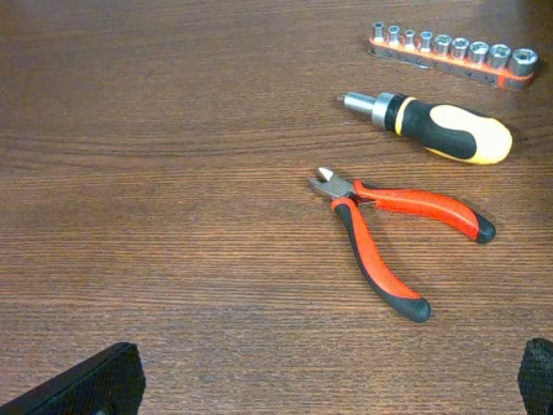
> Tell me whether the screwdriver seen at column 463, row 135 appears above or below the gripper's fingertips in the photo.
above
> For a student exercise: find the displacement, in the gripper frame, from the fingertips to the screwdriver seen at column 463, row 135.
7.3 centimeters to the right, 1.6 centimeters up, 15.3 centimeters forward
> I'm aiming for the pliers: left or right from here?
right
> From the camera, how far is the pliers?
about 22.1 centimeters
